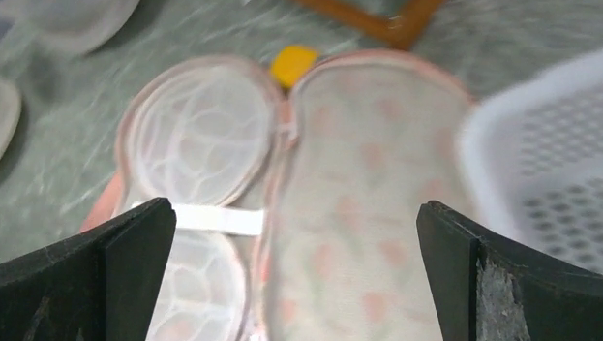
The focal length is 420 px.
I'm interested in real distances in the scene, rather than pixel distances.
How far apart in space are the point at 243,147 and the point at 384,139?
136mm

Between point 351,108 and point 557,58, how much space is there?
0.180m

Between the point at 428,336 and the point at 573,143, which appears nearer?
the point at 573,143

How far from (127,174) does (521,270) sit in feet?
1.309

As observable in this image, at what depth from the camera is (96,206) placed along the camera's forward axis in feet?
1.443

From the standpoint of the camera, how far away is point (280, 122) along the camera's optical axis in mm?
396

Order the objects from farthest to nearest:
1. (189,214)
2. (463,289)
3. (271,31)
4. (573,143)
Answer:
(271,31), (189,214), (573,143), (463,289)

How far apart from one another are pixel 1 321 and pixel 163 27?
19.42 inches

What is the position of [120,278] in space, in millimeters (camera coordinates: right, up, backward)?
(-46, -27, -108)

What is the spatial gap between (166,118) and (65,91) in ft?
0.606

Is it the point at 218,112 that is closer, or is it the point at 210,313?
the point at 210,313

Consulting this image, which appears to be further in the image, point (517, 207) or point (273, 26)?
point (273, 26)

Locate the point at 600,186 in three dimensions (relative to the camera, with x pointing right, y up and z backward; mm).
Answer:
(222, -12, -304)

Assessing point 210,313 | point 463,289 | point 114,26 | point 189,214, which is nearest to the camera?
point 463,289

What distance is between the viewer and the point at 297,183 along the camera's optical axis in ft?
1.260

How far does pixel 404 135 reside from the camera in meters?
0.365

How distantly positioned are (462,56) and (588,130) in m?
0.133

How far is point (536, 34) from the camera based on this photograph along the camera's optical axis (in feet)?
1.174

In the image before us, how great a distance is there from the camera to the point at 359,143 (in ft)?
1.233

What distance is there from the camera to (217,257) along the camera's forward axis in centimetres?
37.2

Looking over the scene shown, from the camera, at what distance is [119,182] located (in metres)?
0.432

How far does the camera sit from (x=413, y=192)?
13.70 inches

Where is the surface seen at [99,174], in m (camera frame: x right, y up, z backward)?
(-0.220, -0.004, -0.462)
